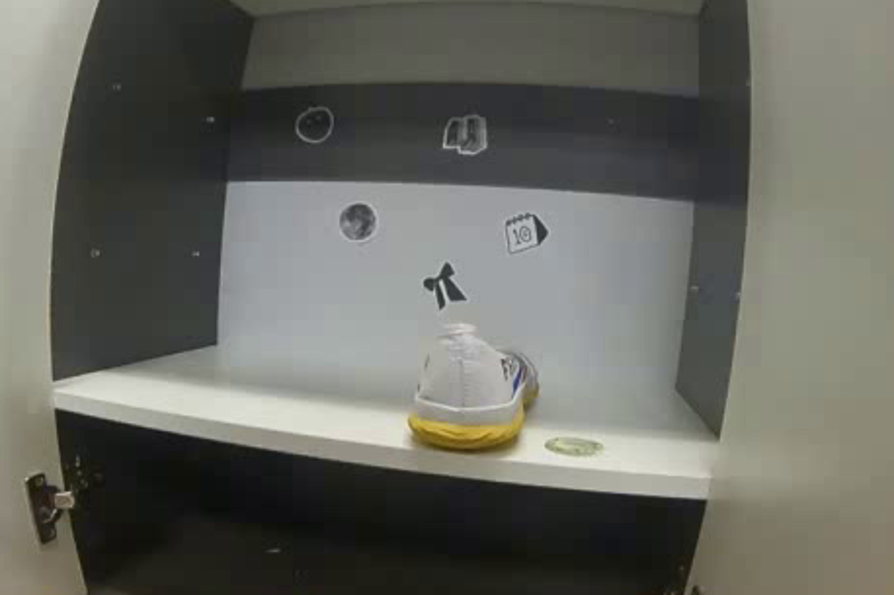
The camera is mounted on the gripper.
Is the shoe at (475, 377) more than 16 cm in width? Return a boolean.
False
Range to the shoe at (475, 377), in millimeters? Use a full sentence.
Along the camera's viewing axis, the shoe at (475, 377) is 352 mm out.
